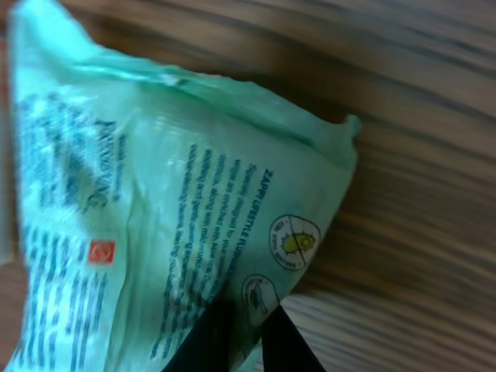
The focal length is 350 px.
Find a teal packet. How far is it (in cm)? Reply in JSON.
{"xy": [184, 173], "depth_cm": 8.9}
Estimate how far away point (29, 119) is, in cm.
9.6
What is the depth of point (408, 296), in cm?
9.9
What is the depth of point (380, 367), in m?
0.11
